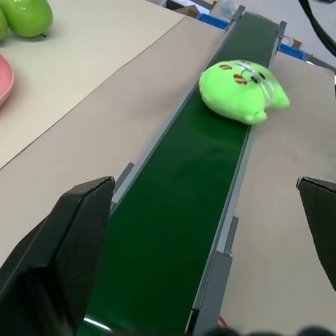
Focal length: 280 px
Is the spot at pixel x=192, y=111 less than 20 cm from the camera?
no
If I'm looking through this camera, how far away is the toy at x=242, y=89 (cm)?
27.6 cm
Which is farther from the spot the photo was taken from, the spot at pixel x=9, y=181 or the spot at pixel x=129, y=226?
the spot at pixel x=9, y=181
Calculate the distance from the belt at x=182, y=203 to the toy at x=242, y=89. In cm, please.
13.8 cm
